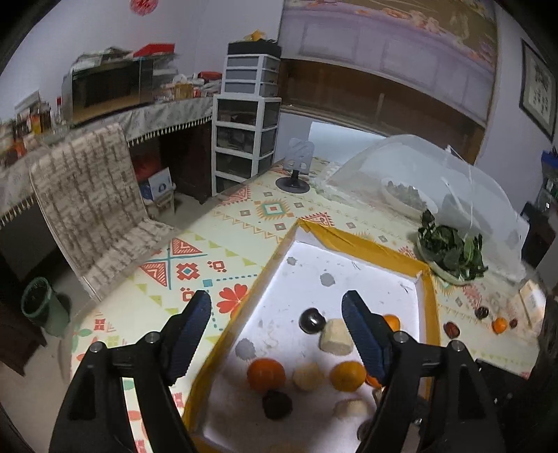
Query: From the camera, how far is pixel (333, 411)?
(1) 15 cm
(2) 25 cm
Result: 1
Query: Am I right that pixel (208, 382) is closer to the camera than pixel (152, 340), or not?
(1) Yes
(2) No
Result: 2
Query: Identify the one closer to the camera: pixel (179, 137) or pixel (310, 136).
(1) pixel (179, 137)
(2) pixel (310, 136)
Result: 2
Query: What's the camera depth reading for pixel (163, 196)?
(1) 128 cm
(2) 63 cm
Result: 1
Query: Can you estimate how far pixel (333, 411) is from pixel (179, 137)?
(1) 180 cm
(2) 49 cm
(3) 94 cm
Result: 1
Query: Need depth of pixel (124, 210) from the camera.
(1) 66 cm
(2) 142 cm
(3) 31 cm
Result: 1
